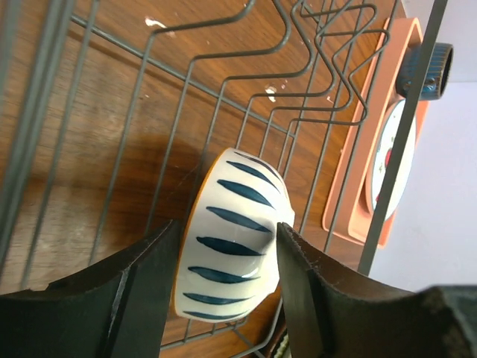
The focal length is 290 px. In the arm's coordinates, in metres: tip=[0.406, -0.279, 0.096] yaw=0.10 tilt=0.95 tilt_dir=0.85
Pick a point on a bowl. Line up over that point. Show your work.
Bowl: pixel (230, 239)
Going straight down, the gripper lands at: (227, 229)
Offset right in the image ≈ -0.005 m
Offset up in the image ≈ 0.000 m
Image right, in the arm's axes = (cos(yaw), sin(yaw)) = (cos(0.10), sin(0.10)) = (0.995, 0.100)
Image up, in the arm's axes = (-sin(yaw), cos(yaw)) = (-0.100, 0.995)
Move = offset right × image right + offset up × image up = -0.005 × (0.995, 0.100) + 0.000 × (-0.100, 0.995) = (-0.005, -0.001) m
New position = tip + move = (0.406, -0.279) + (-0.005, -0.001) = (0.401, -0.280) m
Distance to move = √((-0.005)² + (-0.001)²) = 0.005 m
Lined up already (within 0.02 m)? 0.005 < 0.02, so yes
